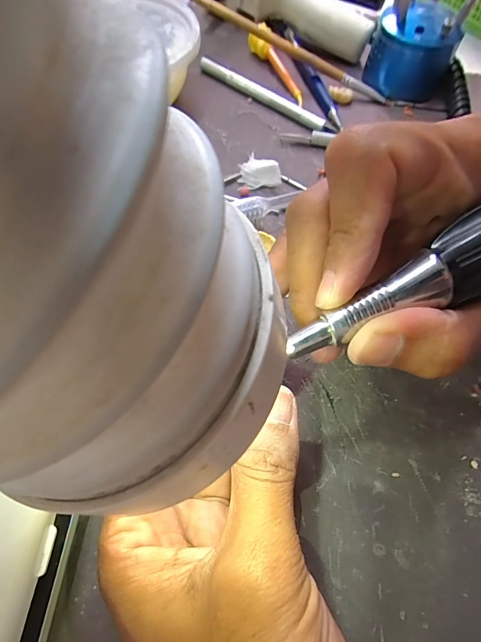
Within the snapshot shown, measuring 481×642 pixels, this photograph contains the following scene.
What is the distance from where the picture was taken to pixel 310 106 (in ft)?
1.094

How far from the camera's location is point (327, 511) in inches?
6.01

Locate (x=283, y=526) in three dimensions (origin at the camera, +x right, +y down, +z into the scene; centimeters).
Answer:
(1.2, 5.6, 8.9)

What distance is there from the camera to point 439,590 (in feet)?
0.455

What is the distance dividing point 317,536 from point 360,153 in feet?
0.463

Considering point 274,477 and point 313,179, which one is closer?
point 274,477

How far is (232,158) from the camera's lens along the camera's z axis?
283 mm

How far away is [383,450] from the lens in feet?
0.563

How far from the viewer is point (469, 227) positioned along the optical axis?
12.2 cm

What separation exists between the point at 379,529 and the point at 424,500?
0.026 metres

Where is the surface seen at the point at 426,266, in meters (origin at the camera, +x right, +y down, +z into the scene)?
(0.055, -0.013, 0.121)

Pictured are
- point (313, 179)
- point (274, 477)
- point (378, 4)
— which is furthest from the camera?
point (378, 4)

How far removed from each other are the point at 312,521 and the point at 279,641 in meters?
0.085

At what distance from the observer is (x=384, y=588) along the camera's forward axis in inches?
5.39

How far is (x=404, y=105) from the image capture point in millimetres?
331

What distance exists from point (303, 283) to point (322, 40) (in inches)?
12.04

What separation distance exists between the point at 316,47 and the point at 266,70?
0.156 ft

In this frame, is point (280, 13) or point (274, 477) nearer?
point (274, 477)

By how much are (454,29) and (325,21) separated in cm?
9.4

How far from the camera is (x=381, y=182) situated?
11.3cm

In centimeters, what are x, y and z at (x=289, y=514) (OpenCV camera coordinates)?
(1.3, 5.4, 9.2)

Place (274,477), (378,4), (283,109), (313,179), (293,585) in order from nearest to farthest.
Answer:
(293,585) → (274,477) → (313,179) → (283,109) → (378,4)

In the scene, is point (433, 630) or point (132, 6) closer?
point (433, 630)
